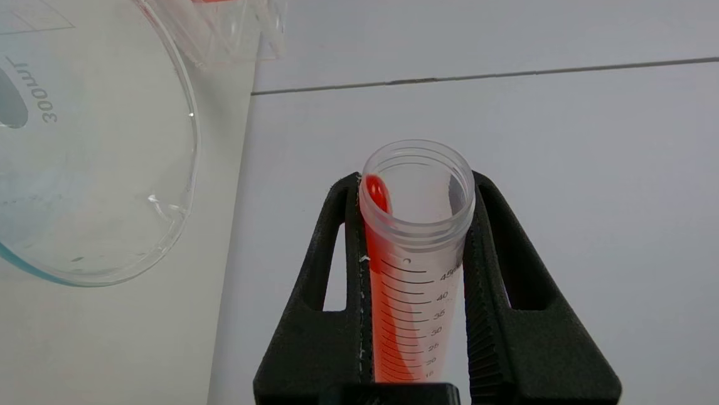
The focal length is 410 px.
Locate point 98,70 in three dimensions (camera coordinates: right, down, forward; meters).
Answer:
(-0.146, -0.074, 0.235)

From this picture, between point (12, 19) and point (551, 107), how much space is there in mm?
387

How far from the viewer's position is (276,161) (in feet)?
1.346

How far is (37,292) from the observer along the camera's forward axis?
0.638 feet

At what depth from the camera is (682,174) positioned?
0.336m

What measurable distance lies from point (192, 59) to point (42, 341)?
0.722 feet

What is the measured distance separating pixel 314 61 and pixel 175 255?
255 mm

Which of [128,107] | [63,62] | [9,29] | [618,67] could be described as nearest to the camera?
[9,29]

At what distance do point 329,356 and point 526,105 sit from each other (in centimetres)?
37.3

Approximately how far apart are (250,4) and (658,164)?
0.358m

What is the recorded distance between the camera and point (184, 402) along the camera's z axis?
0.299 metres

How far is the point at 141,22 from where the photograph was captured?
0.270m

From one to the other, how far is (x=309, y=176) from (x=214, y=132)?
93 millimetres

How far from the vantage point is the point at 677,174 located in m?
0.337

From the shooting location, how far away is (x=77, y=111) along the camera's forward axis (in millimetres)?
221

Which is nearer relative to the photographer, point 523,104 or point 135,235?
point 135,235

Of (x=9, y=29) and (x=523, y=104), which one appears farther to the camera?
(x=523, y=104)

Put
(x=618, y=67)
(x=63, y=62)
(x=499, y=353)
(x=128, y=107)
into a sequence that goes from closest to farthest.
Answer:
(x=499, y=353) < (x=63, y=62) < (x=128, y=107) < (x=618, y=67)

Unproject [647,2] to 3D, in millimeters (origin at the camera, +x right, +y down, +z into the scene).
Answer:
(287, -200, 392)

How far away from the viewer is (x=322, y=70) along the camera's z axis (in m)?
0.439

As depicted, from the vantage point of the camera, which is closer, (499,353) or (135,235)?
(499,353)

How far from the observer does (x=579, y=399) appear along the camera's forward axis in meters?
0.062

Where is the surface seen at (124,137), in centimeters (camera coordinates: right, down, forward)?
(-14.3, -4.0, 25.4)
